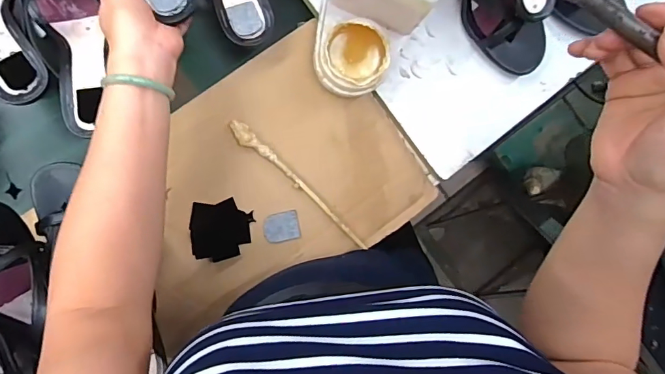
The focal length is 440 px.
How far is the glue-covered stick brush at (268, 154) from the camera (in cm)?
48.5
